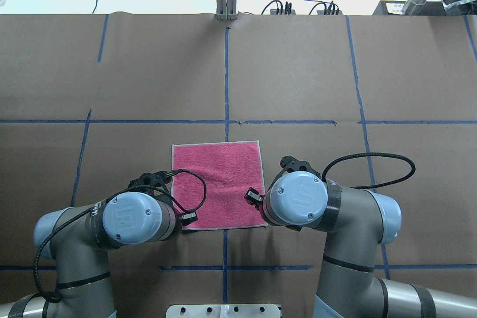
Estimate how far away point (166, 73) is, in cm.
95.4
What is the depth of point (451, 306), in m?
0.445
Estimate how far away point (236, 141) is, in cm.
87.2
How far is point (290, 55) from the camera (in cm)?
98.2
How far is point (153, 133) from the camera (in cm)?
88.8
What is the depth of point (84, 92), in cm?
93.0
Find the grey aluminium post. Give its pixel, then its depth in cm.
(226, 9), 98.9 cm
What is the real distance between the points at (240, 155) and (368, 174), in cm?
35.5
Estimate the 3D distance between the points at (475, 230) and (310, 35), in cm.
73.3
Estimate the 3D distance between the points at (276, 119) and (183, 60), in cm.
35.1
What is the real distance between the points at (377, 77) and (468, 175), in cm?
37.3
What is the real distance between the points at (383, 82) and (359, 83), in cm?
7.6
